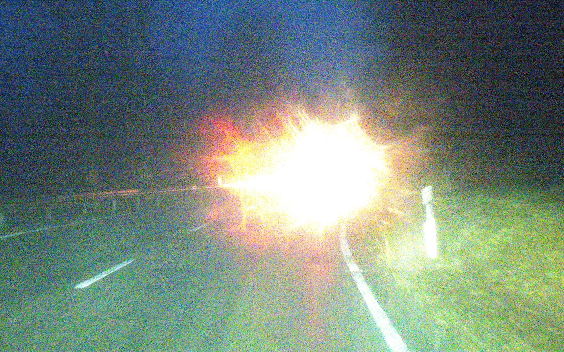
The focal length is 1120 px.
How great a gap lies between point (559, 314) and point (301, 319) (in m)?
2.54

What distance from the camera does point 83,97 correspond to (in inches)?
1830

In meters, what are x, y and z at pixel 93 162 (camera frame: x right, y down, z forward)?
(-7.80, -0.55, 46.28)

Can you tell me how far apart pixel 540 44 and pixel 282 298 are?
60.3 ft

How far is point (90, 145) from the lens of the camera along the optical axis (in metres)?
46.5

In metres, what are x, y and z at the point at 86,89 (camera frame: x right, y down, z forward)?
(-8.16, -3.56, 46.54)

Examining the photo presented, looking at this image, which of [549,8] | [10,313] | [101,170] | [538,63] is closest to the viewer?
[10,313]

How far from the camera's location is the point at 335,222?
31291mm

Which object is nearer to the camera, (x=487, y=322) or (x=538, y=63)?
(x=487, y=322)

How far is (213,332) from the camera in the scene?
10.5 metres

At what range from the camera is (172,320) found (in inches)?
423

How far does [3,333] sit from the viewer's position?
10.00 metres

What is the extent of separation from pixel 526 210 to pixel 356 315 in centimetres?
546

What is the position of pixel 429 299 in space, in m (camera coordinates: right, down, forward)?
(1.50, 1.25, 11.41)

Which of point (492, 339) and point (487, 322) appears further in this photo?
point (487, 322)

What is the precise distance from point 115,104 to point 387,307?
117 ft

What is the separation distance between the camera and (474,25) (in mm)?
34872

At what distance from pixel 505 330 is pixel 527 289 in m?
2.21

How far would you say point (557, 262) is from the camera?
1170 centimetres

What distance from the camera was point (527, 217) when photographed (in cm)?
1569

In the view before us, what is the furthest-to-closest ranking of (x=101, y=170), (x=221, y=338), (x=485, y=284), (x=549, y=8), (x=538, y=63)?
(x=101, y=170), (x=538, y=63), (x=549, y=8), (x=485, y=284), (x=221, y=338)

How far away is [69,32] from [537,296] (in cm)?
3764

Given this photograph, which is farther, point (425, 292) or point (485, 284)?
point (485, 284)
